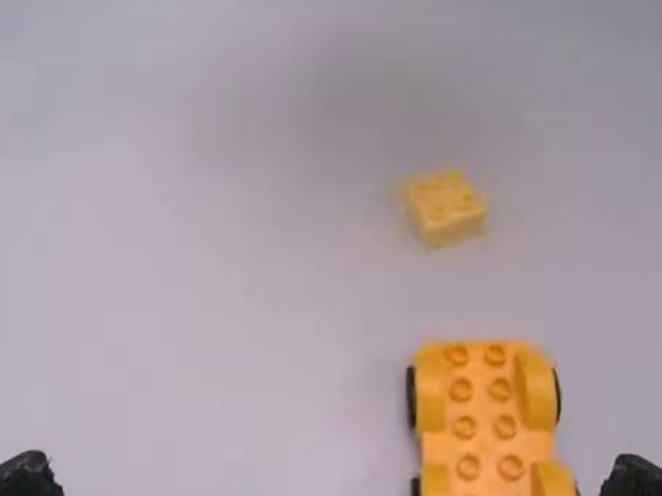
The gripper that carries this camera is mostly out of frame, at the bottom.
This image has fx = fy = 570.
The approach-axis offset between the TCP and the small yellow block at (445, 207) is 0.211 metres.
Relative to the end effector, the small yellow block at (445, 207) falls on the right.
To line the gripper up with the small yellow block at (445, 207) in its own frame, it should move 0.061 metres right and 0.024 metres down.
